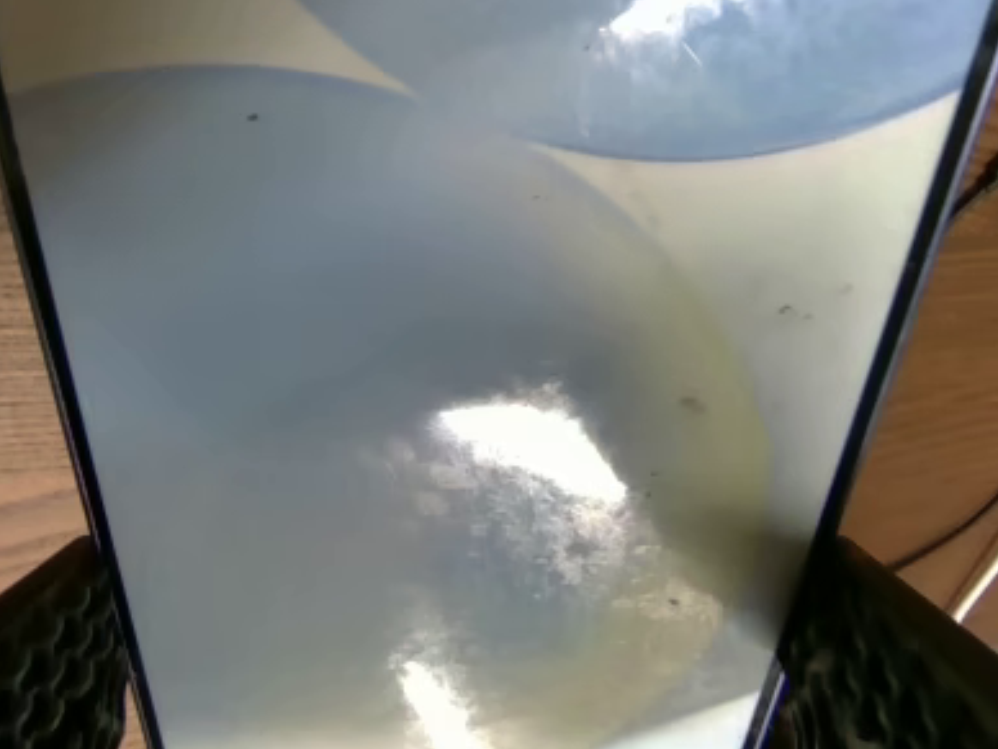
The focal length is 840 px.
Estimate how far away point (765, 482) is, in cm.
8.2
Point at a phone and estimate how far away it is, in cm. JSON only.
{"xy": [484, 111], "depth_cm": 6.4}
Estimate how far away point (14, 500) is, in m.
0.26
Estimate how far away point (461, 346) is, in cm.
7.4
